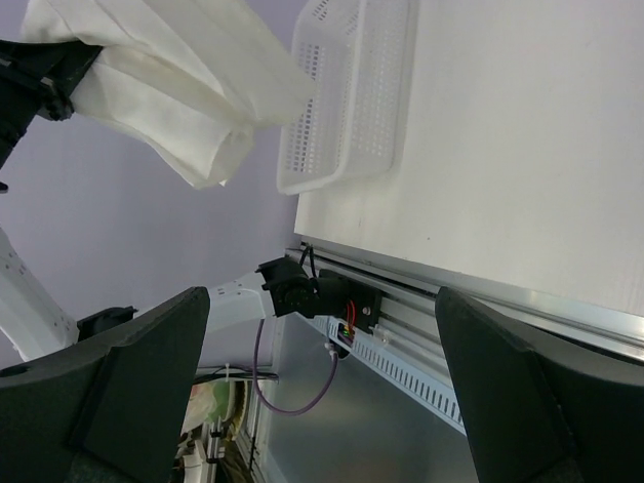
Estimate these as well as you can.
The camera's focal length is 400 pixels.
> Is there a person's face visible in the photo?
No, there is no person's face in view.
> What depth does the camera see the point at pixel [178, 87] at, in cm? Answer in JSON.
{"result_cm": 46.5}
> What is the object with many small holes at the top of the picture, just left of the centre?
A white plastic basket
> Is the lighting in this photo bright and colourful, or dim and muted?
Dim and muted
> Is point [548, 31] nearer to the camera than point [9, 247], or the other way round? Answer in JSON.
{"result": "point [548, 31]"}
